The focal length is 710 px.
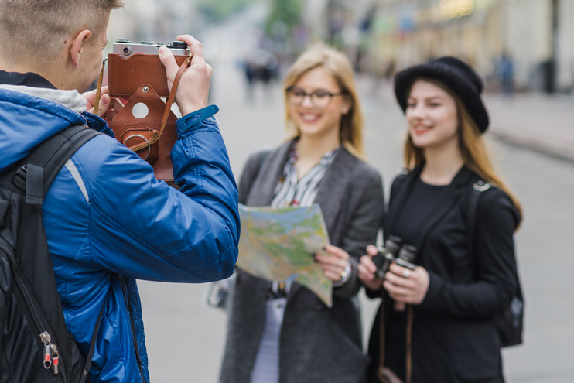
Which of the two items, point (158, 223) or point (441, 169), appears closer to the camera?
point (158, 223)

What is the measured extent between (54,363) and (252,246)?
1.32 m

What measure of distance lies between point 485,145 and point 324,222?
26.9 inches

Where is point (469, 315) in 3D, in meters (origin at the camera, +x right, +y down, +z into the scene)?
(0.63, 0.43, 2.46)

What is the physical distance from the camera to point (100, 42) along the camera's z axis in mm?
1608

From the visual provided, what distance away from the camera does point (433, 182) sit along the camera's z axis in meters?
2.71

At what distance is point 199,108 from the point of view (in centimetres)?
167

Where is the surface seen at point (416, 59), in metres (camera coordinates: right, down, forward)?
(9.00, -9.13, 49.38)

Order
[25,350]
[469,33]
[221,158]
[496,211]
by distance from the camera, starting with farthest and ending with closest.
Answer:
1. [469,33]
2. [496,211]
3. [221,158]
4. [25,350]

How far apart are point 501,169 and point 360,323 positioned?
918 mm

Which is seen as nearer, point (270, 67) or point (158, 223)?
point (158, 223)

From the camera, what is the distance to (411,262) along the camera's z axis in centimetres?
256

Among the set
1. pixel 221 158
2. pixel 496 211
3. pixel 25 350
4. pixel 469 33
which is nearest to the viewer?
pixel 25 350

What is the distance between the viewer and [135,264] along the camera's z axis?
1516 mm

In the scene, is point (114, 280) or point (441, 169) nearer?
point (114, 280)

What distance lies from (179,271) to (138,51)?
54 cm

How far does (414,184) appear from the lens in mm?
2778

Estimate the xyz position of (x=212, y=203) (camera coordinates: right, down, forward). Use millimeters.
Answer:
(-164, 27, 1570)

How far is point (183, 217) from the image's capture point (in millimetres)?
1493

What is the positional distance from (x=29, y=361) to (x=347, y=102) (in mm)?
2032

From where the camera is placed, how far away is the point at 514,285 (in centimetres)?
251

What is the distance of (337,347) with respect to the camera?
2.74 metres

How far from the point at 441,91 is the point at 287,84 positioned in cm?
75
